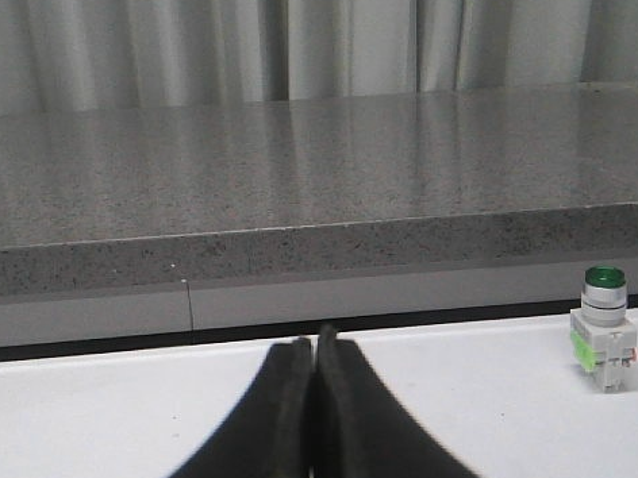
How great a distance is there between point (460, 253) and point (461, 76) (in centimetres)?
66.2

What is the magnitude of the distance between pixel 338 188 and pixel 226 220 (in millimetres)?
118

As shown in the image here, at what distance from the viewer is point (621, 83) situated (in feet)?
3.400

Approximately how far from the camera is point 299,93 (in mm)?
1088

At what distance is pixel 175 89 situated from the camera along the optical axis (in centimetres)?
107.1

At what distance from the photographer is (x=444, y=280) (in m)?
0.544

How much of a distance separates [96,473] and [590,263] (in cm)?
40.1

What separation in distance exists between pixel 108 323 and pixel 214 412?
0.452 ft

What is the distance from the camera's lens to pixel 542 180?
581 millimetres

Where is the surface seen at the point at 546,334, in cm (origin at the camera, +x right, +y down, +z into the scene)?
(17.8, 7.4, 52.4)

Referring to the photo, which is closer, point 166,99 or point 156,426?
point 156,426

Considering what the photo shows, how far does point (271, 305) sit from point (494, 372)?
0.180 m

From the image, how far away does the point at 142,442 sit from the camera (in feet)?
1.392

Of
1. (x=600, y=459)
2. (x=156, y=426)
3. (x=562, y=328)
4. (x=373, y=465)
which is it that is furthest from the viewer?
(x=562, y=328)

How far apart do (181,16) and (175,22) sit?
14 mm

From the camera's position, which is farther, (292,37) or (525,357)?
(292,37)

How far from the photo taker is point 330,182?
616 millimetres

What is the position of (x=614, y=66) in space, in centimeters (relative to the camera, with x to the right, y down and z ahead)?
(52.4, -30.6, 118.8)

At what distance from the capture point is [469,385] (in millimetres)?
466

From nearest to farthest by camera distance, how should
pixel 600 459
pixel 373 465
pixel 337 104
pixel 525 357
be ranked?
pixel 373 465 → pixel 600 459 → pixel 525 357 → pixel 337 104

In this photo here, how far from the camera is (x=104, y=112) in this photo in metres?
1.052

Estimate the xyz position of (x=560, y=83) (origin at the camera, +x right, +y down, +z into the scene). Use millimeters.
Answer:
(397, -257, 1097)
